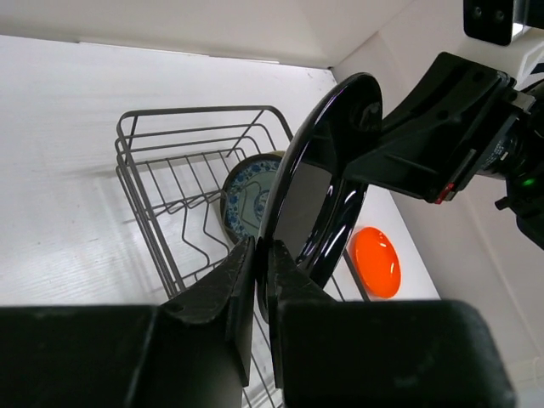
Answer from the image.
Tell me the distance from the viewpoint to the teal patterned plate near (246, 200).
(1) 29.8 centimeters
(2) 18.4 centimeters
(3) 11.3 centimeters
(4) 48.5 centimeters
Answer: 4
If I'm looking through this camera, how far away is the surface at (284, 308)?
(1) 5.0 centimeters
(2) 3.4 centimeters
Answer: 2
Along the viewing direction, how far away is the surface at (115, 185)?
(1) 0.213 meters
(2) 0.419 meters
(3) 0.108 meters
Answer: 2
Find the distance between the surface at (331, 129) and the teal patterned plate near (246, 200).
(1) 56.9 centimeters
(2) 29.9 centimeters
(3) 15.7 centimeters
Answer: 2
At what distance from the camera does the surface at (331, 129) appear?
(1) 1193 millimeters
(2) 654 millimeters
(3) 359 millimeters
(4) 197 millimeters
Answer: 4
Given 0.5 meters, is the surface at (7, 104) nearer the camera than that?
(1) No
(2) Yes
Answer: 2
